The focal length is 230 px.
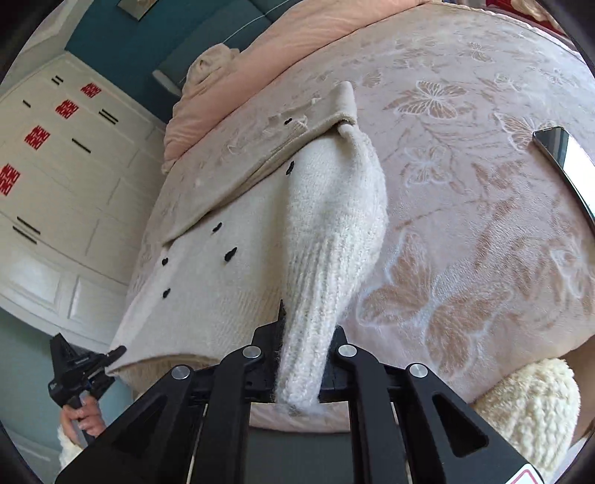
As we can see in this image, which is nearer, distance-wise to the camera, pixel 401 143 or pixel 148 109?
pixel 401 143

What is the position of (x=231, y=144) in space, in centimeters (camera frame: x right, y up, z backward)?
(-20.2, 31.6, -61.6)

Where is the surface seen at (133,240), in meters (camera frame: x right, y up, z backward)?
(-1.101, 0.068, -1.252)

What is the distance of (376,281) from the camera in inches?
8.09

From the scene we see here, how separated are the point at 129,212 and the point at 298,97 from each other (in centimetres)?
140.8

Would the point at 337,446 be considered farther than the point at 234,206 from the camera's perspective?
No

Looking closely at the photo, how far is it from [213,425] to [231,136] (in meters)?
0.766

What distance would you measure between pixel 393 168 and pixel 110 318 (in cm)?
145.3

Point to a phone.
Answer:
(565, 164)

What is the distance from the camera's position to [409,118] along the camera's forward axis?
0.264 metres

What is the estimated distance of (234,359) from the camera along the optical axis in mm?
77

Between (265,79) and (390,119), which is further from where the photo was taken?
(265,79)

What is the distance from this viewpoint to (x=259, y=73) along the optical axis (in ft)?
2.389

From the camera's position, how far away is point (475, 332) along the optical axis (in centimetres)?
13.5

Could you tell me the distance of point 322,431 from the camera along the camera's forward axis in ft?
0.613

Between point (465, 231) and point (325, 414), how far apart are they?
217 millimetres

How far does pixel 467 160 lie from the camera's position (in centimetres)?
19.0

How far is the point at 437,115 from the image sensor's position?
237mm
